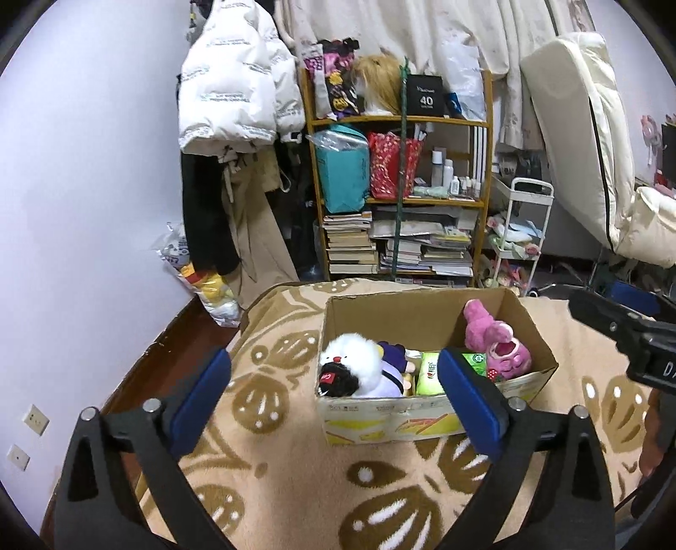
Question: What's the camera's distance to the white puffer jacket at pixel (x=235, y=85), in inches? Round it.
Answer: 20 in

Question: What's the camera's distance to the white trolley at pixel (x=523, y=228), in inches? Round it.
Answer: 33 in

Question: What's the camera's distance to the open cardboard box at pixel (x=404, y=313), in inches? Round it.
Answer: 13 in

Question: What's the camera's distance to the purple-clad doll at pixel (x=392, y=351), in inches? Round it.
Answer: 11 in

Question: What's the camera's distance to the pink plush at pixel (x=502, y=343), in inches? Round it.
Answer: 9 in

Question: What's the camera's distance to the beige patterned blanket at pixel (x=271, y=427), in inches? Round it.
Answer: 12 in

